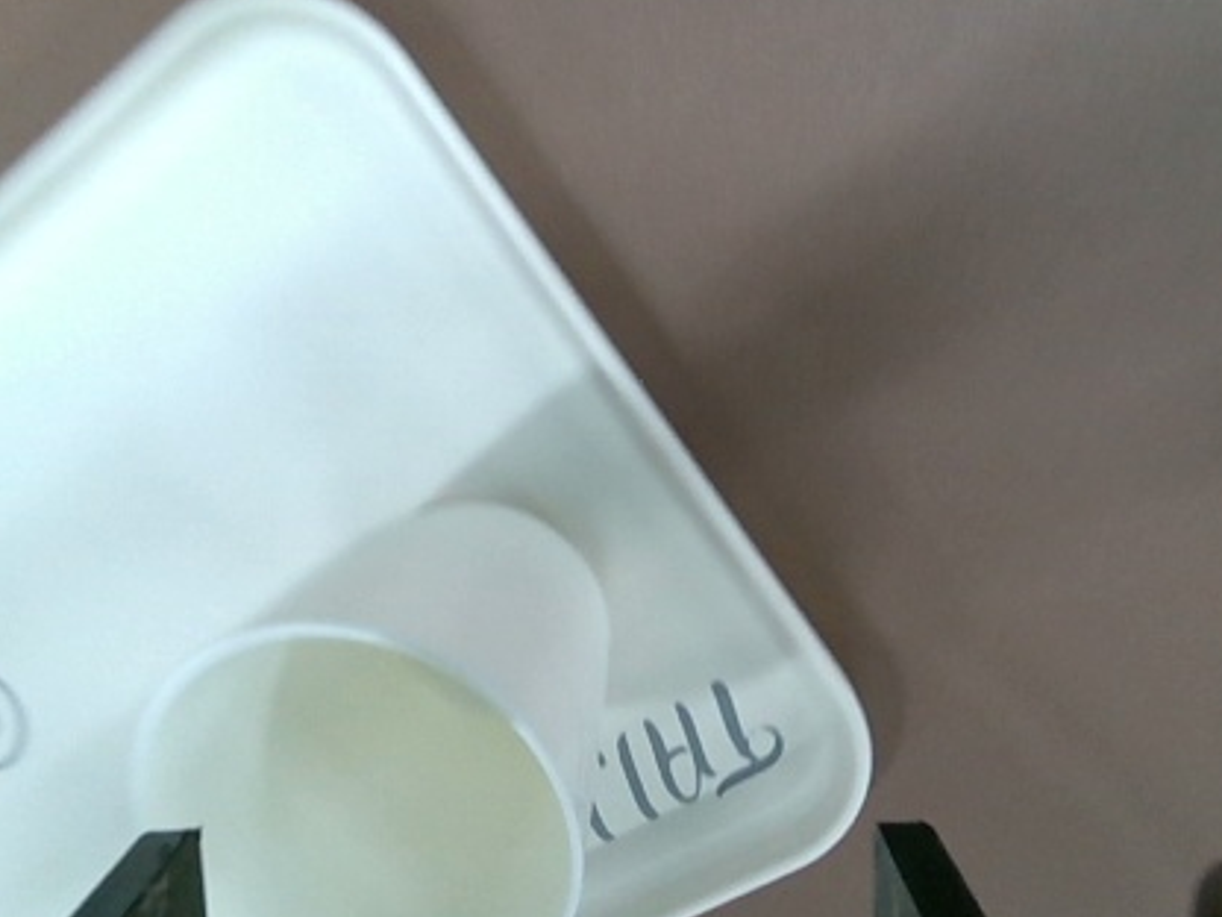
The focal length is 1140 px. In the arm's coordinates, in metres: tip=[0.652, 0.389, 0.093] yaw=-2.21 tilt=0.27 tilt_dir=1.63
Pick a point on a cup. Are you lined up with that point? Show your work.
Cup: at (453, 630)
Going straight down, the gripper lands at: (565, 784)
Error right in the image ≈ -0.020 m
Error up in the image ≈ 0.021 m
Image right, in the arm's axes = (cos(yaw), sin(yaw)) = (cos(-2.21), sin(-2.21)) = (-0.597, -0.803)
Image up, in the arm's axes = (-sin(yaw), cos(yaw)) = (0.803, -0.597)
Move = error right * image right + error up * image up = -0.020 * (-0.597, -0.803) + 0.021 * (0.803, -0.597) = (0.029, 0.004) m
Target = tip + move = (0.652, 0.389) + (0.029, 0.004) = (0.681, 0.393) m
Distance to move = sqrt(0.029^2 + 0.004^2) = 0.029 m
Lined up (within 0.02 m)? 0.029 >= 0.02, so no
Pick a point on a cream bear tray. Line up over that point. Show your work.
Cream bear tray: at (251, 315)
Going straight down, the gripper lands at: (565, 784)
Error right in the image ≈ -0.087 m
Error up in the image ≈ 0.058 m
Image right, in the arm's axes = (cos(yaw), sin(yaw)) = (cos(-2.21), sin(-2.21)) = (-0.597, -0.803)
Image up, in the arm's axes = (-sin(yaw), cos(yaw)) = (0.803, -0.597)
Move = error right * image right + error up * image up = -0.087 * (-0.597, -0.803) + 0.058 * (0.803, -0.597) = (0.099, 0.035) m
Target = tip + move = (0.652, 0.389) + (0.099, 0.035) = (0.751, 0.424) m
Distance to move = sqrt(0.099^2 + 0.035^2) = 0.105 m
Lined up to begin with (within 0.02 m)? 0.105 >= 0.02, so no
